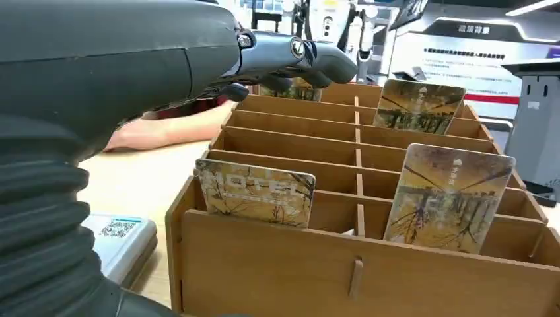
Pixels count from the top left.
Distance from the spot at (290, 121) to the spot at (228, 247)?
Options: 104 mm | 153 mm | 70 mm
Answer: 104 mm
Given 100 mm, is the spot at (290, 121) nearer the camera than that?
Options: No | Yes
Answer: No
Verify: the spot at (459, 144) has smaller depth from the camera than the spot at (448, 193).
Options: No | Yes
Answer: No
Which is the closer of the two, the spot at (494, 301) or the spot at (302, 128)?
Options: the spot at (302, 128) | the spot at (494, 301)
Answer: the spot at (494, 301)
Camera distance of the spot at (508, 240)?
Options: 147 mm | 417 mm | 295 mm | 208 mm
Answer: 147 mm
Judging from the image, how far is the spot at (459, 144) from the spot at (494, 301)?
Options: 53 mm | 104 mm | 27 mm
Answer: 104 mm
